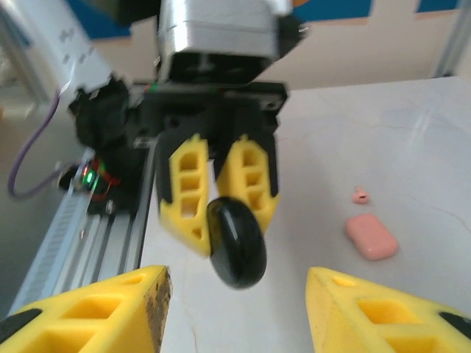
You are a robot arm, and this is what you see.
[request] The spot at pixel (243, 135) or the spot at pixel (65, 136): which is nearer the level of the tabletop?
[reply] The spot at pixel (65, 136).
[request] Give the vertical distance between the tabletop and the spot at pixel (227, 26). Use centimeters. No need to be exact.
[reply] 28 centimetres.
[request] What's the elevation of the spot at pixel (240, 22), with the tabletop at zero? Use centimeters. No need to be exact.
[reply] 28 centimetres.
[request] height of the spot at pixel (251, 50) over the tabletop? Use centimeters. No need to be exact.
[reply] 27 centimetres.
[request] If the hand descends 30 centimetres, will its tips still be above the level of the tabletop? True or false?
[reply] False.
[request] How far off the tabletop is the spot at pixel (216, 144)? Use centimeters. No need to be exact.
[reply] 20 centimetres.
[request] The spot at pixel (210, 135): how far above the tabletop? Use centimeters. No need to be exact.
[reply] 20 centimetres.
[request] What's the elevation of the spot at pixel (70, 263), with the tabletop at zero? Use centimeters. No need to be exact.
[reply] 0 centimetres.
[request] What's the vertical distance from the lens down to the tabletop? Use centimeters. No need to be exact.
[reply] 31 centimetres.
